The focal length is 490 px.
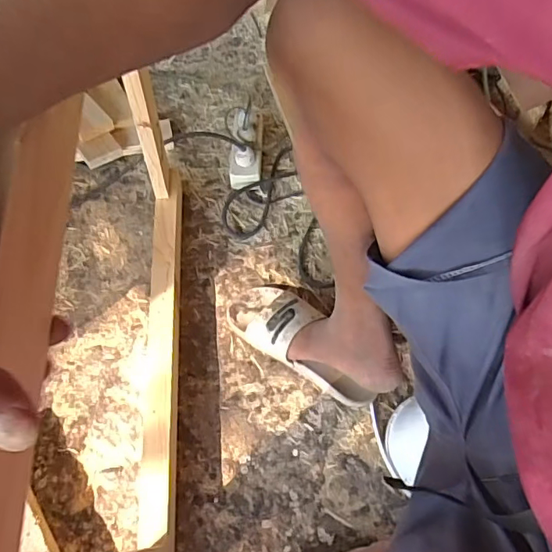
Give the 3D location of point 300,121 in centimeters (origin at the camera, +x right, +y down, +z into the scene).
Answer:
(2.1, -13.2, 41.7)

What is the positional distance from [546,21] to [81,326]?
28.22 inches

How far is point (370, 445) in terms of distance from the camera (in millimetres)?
723

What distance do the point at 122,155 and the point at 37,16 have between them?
29.27 inches

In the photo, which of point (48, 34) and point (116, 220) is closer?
point (48, 34)

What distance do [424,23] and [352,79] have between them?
4.95 inches

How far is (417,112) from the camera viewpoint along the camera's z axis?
0.369m

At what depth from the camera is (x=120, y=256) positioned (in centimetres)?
82.5

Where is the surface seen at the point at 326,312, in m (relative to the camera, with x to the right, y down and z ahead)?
(0.082, 0.059, 0.810)

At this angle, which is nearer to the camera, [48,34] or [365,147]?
[48,34]

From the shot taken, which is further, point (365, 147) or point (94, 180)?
point (94, 180)

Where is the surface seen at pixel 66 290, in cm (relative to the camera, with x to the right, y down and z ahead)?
(-33.9, 2.3, 79.6)

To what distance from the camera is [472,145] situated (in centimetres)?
37.7

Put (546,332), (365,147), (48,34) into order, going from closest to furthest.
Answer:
1. (48,34)
2. (546,332)
3. (365,147)

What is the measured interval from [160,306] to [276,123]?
1.515 ft

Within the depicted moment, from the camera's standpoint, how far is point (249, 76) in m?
1.054

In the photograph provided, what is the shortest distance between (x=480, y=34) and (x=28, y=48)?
0.205 metres

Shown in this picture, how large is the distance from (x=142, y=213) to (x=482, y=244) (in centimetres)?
61.8

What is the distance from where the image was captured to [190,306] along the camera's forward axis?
0.798 metres

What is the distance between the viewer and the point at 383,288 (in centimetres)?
44.7

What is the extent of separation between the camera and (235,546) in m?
0.652

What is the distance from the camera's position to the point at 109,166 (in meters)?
0.901

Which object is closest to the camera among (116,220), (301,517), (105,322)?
(301,517)
